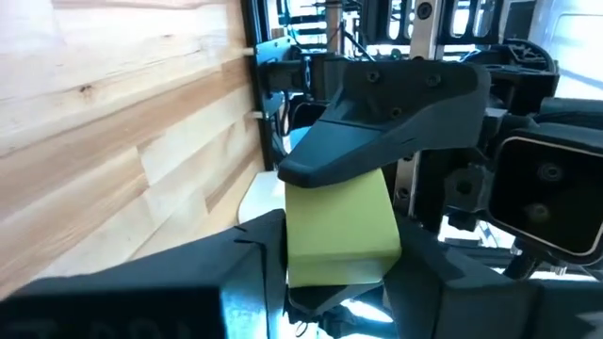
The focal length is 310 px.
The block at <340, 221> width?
0.031 m
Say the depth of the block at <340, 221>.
0.089 m
